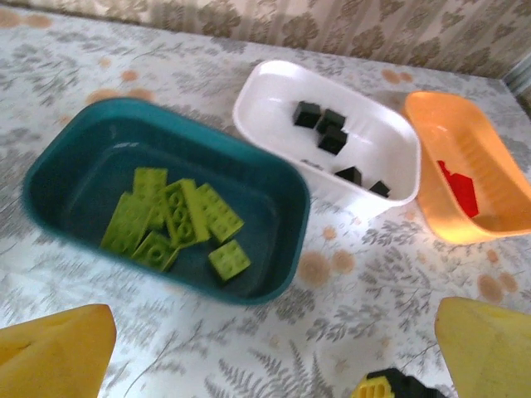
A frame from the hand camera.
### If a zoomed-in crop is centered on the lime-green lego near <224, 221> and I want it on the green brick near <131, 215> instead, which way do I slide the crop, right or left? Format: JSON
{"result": "left"}

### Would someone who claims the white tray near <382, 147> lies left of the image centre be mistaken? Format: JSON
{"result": "yes"}

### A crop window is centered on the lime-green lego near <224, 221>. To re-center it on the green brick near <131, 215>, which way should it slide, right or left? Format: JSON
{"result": "left"}

